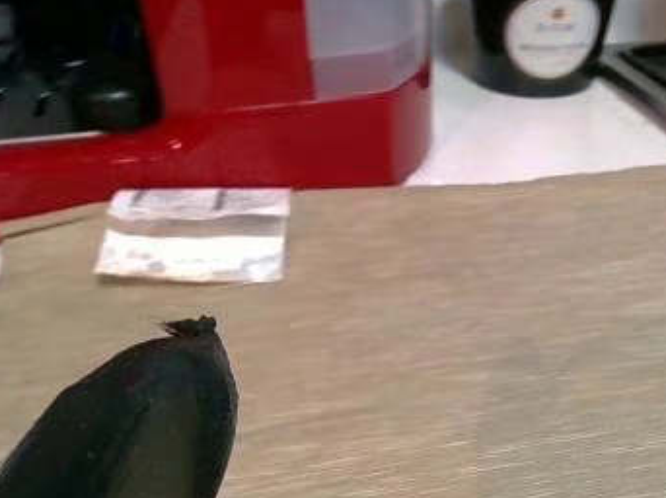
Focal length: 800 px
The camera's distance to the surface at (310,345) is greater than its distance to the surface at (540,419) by 4 cm.
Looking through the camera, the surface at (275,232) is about 34 cm away.
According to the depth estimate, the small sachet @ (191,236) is 33 cm from the camera.
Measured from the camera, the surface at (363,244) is 34 cm away.
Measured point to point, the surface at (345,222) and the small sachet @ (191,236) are 7 cm apart.
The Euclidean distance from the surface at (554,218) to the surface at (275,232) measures 13 cm.
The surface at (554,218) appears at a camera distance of 36 cm.
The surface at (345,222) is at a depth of 36 cm.
